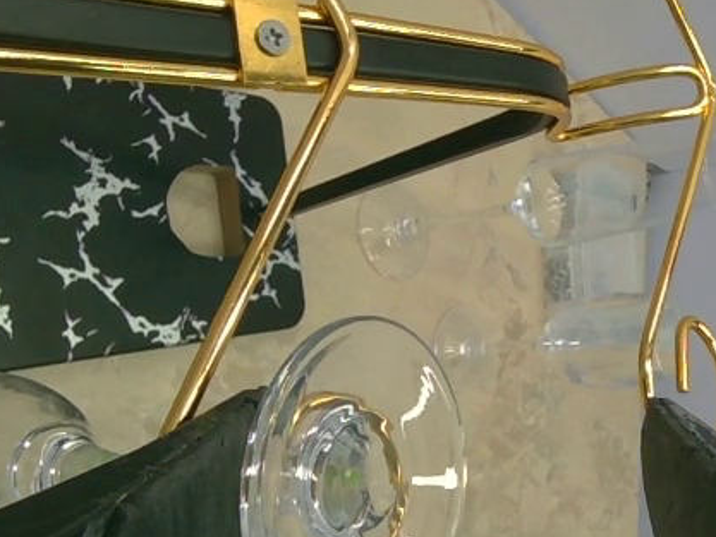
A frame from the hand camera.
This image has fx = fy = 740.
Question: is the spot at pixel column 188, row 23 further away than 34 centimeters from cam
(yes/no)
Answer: No

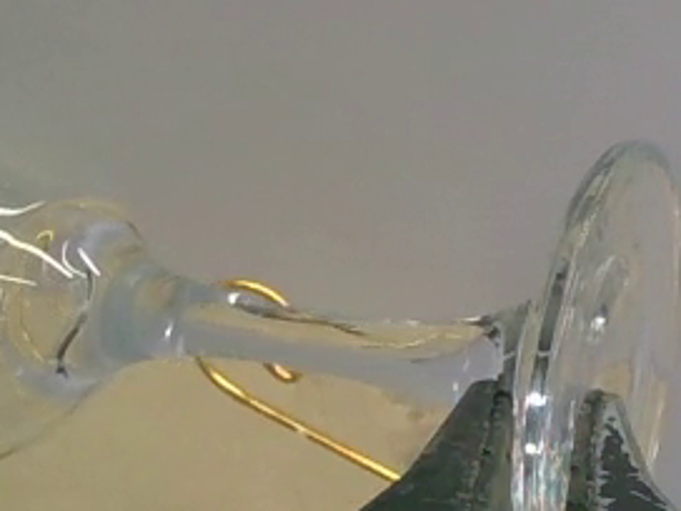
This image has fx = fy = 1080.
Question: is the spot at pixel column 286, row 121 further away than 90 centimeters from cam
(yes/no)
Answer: No

